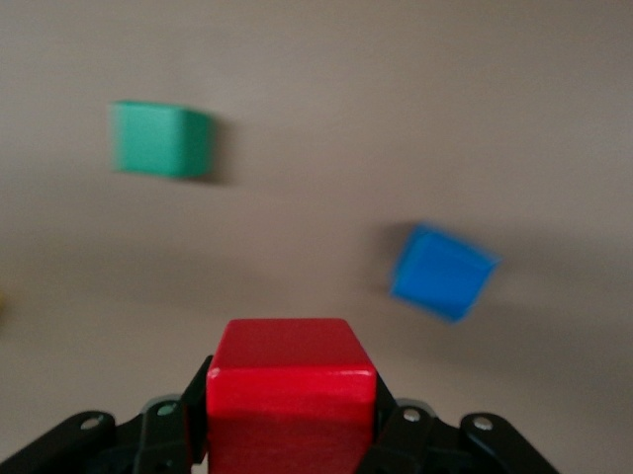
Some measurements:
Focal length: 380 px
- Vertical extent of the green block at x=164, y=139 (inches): 1.9
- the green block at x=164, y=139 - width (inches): 1.9
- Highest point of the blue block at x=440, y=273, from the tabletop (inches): 2.0
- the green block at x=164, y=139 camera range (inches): 10.5
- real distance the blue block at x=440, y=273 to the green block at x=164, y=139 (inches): 8.3
